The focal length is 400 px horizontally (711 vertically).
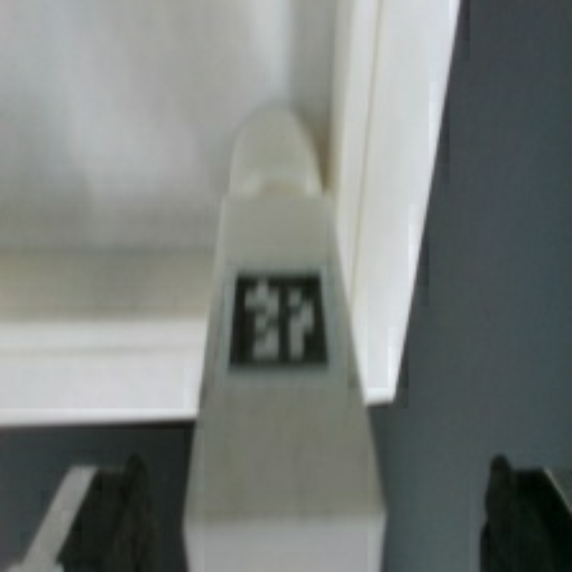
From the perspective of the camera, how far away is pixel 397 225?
0.131m

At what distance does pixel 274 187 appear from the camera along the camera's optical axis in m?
0.121

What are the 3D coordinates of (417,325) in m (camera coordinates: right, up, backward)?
(0.059, -0.011, -0.186)

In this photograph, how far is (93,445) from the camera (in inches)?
7.92

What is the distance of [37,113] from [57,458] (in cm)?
10.9

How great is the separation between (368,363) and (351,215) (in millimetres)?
39

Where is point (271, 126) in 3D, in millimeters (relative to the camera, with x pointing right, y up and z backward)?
(-6, 29, -133)

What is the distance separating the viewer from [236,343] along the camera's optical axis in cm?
8.7

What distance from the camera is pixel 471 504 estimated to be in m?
0.238

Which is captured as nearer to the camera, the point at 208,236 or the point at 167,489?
the point at 208,236

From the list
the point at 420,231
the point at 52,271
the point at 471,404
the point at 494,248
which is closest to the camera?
the point at 420,231

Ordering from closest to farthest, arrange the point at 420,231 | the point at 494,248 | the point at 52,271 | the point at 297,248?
the point at 297,248, the point at 420,231, the point at 52,271, the point at 494,248

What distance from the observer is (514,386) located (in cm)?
20.5

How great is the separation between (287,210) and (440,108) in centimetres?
4.8

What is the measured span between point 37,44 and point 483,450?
22.9cm

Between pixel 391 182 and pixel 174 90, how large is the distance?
7.5 cm

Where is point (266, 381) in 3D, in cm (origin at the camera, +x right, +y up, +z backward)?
(-0.5, -1.1, -8.1)

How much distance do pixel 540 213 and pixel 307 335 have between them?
0.131m

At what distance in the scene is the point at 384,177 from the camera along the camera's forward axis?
0.125 m

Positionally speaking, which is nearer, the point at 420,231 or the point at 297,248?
the point at 297,248

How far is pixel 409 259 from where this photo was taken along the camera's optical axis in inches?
5.35

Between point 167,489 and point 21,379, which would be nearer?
point 21,379

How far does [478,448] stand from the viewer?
22.0cm
